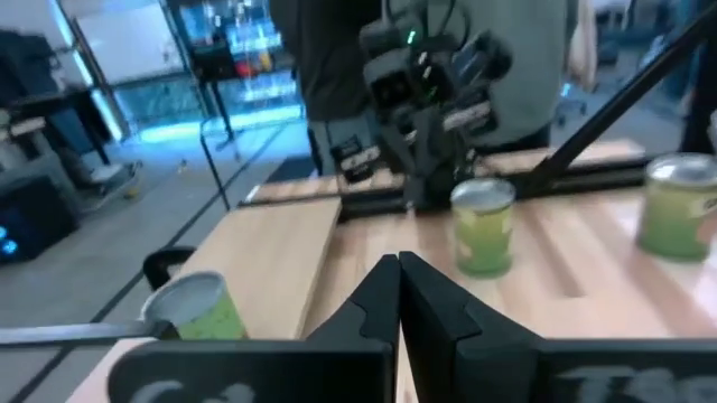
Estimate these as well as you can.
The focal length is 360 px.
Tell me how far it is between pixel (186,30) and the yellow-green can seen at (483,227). 3.91 m.
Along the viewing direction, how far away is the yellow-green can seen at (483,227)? 0.40 m.
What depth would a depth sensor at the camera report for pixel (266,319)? 0.37 m.
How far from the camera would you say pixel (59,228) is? 2.66 m.
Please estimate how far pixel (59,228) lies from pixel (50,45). 1.79 m.
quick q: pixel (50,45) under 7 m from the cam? Yes.
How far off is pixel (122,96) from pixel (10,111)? 1.16 m.
